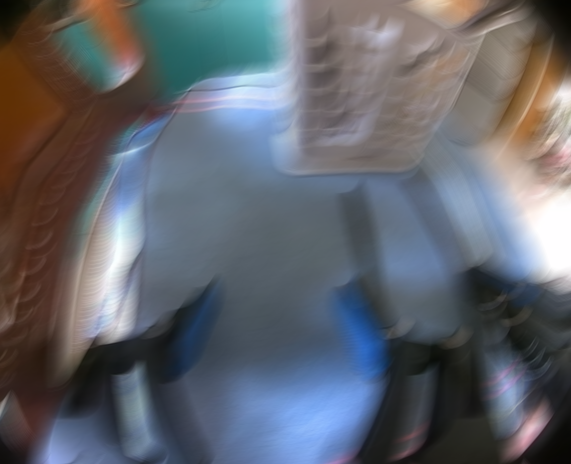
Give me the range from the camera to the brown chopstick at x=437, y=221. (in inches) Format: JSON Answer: {"value_in": 5.9}
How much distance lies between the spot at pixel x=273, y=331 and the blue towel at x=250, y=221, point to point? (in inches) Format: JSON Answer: {"value_in": 3.0}
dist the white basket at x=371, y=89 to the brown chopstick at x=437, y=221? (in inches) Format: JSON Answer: {"value_in": 4.7}
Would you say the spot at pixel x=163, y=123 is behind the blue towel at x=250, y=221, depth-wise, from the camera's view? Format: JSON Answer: {"value": true}
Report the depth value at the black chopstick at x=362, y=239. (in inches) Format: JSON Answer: {"value_in": 5.6}
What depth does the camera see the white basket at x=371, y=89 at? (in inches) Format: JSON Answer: {"value_in": 4.5}
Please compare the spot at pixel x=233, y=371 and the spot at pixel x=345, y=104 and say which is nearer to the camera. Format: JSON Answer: {"value": "spot at pixel x=233, y=371"}
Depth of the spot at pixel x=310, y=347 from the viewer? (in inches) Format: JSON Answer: {"value_in": 4.4}
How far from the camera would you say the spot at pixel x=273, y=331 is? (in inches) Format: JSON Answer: {"value_in": 4.6}
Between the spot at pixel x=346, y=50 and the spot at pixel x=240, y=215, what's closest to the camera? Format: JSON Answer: {"value": "spot at pixel x=346, y=50"}
